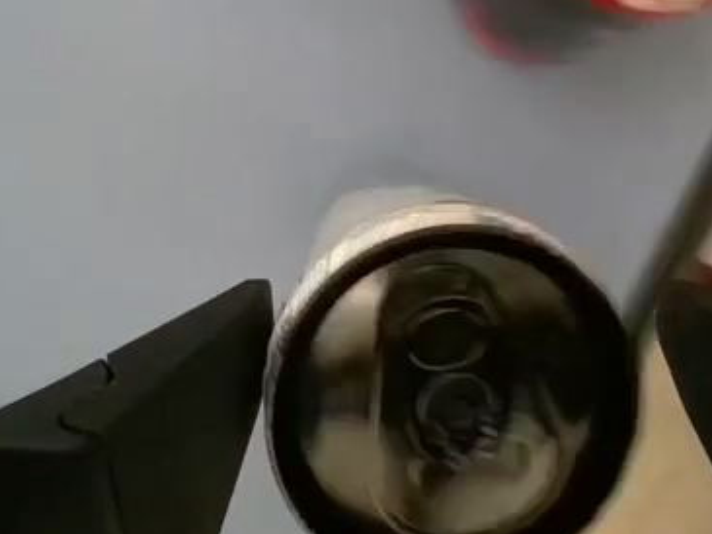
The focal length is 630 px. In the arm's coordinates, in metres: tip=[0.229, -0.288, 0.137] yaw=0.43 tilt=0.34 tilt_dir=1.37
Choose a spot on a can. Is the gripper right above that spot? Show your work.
Can: pixel (453, 379)
Where the gripper would land: (468, 307)
Offset right in the picture ≈ -0.007 m
Offset up in the picture ≈ -0.007 m
Picture right, in the arm's axes = (cos(yaw), sin(yaw)) = (cos(0.43), sin(0.43)) = (0.909, 0.417)
Picture up, in the arm's axes = (-sin(yaw), cos(yaw)) = (-0.417, 0.909)
Move = offset right * picture right + offset up * picture up = -0.007 * (0.909, 0.417) + (-0.007) * (-0.417, 0.909) = (-0.003, -0.009) m
Target = tip + move = (0.229, -0.288) + (-0.003, -0.009) = (0.226, -0.297) m
Distance to move = sqrt((-0.003)^2 + (-0.009)^2) = 0.009 m
Lined up (within 0.02 m)? 0.009 < 0.02, so yes
